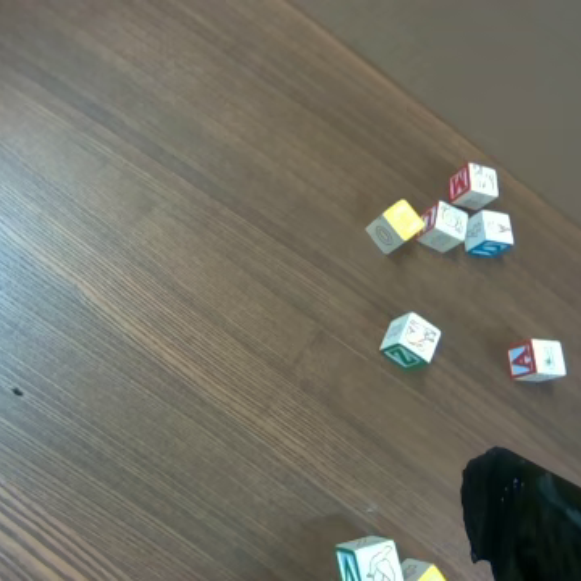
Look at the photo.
**Question:** Need the vertical delta between the gripper's pointing axis and the white cube at (367,555) in gripper coordinates. A rough figure will do.
**Answer:** 23 cm down

**Question:** The green-marked cube at (413,336): how far in front of the fingers, along the direction the hand points? A rough figure will do.
**Answer:** About 28 cm

**Question:** How much reach is still needed along the approach axis to get level with the white cube at (367,555)? A rough figure will do.
**Answer:** About 16 cm

**Question:** How far is the green-marked cube at (413,336) laterally from where the fingertips are? A rough figure will do.
**Answer:** 14 cm right

